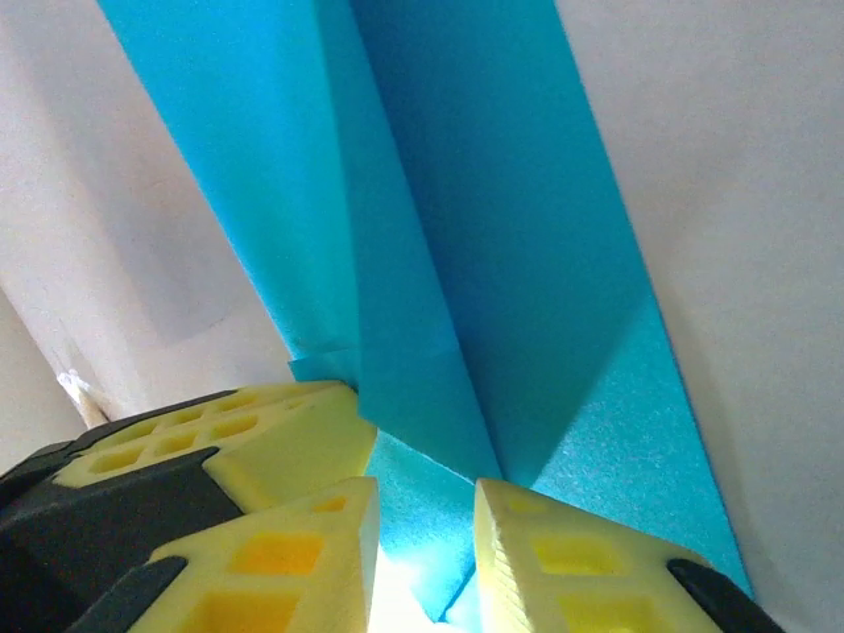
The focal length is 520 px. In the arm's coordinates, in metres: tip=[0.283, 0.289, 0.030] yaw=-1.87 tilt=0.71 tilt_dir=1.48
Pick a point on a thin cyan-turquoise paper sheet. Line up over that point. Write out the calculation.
Thin cyan-turquoise paper sheet: pixel (412, 191)
Where the gripper would land: (474, 454)
Gap right in the picture ~ -0.017 m
Gap up in the picture ~ 0.049 m
Picture right, in the arm's axes = (cos(yaw), sin(yaw)) = (cos(-1.87), sin(-1.87)) = (-0.295, -0.956)
Picture up, in the arm's axes = (-sin(yaw), cos(yaw)) = (0.956, -0.295)
Move = gap right * picture right + gap up * picture up = -0.017 * (-0.295, -0.956) + 0.049 * (0.956, -0.295) = (0.052, 0.002) m
Target = tip + move = (0.283, 0.289) + (0.052, 0.002) = (0.335, 0.291) m
Length of the move = sqrt(0.052**2 + 0.002**2) = 0.052 m
Lined up before moving (within 0.02 m)? 0.052 >= 0.02, so no
